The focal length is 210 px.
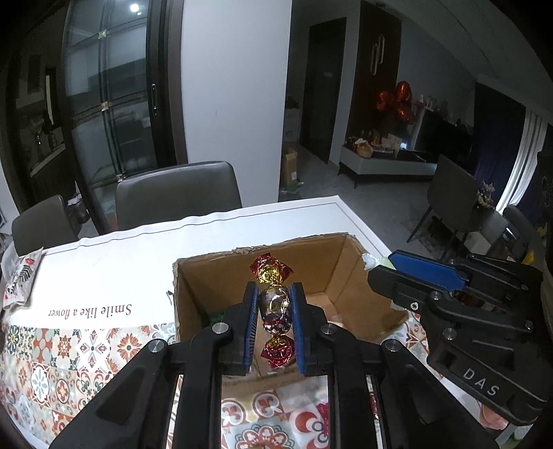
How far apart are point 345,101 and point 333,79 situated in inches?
17.43

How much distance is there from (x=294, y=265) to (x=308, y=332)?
0.691 feet

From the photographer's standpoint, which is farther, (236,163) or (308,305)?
(236,163)

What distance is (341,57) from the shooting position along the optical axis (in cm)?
175.5

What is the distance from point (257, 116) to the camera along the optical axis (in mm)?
1092

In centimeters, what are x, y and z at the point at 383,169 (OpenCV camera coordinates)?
(125.9, -75.5, 213.4)

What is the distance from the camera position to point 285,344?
0.100 meters

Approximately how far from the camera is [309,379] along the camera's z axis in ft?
0.848

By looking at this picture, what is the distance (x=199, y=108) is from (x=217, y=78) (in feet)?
0.635

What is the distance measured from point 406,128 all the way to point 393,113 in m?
0.399

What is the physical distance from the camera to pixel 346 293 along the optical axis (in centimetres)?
30.7

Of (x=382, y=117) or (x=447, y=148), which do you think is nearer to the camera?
(x=382, y=117)

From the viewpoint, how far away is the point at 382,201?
2.066 metres

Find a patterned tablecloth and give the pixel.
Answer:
(69,349)

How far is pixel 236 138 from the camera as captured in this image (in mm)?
1142

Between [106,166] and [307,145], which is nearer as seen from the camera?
[106,166]

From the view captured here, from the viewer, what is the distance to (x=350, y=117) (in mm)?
2010

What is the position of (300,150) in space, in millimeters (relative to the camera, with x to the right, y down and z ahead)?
(395, -1273, 3023)

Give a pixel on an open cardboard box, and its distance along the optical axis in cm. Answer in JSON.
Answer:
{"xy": [321, 256], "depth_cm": 29.2}

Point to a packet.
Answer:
[21, 280]
